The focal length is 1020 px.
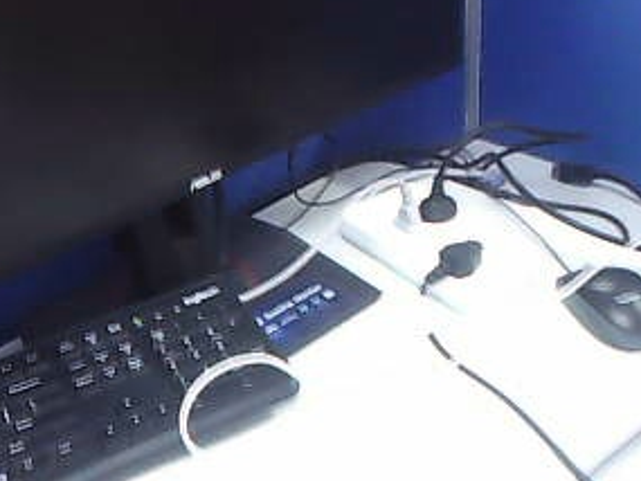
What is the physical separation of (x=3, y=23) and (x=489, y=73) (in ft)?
2.28

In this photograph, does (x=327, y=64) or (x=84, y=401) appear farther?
(x=327, y=64)

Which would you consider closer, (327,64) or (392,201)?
(327,64)

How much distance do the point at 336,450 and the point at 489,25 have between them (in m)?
0.62

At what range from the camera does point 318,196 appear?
3.435ft

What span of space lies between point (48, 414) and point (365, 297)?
283mm

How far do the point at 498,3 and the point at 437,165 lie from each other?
19.8 cm

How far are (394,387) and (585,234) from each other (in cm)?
29.0

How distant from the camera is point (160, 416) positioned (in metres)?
0.71

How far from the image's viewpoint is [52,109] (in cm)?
66.1

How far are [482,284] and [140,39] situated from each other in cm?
34.3

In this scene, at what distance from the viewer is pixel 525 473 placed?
687mm

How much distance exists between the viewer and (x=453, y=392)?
2.509ft

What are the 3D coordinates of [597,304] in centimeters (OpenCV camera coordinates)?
(21.9, 5.1, 80.4)

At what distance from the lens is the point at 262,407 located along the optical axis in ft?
2.40

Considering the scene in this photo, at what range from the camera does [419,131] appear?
1174mm

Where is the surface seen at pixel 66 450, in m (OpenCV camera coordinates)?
(-0.170, 0.141, 0.687)

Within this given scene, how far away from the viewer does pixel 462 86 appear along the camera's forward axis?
3.932 feet

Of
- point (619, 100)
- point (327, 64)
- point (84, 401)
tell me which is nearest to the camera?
point (84, 401)

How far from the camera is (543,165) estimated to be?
45.96 inches

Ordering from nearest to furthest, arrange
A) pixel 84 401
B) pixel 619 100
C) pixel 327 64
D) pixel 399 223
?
pixel 84 401
pixel 327 64
pixel 399 223
pixel 619 100

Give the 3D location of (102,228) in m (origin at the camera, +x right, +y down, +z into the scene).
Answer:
(-0.154, -0.009, 0.724)

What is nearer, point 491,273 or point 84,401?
point 84,401
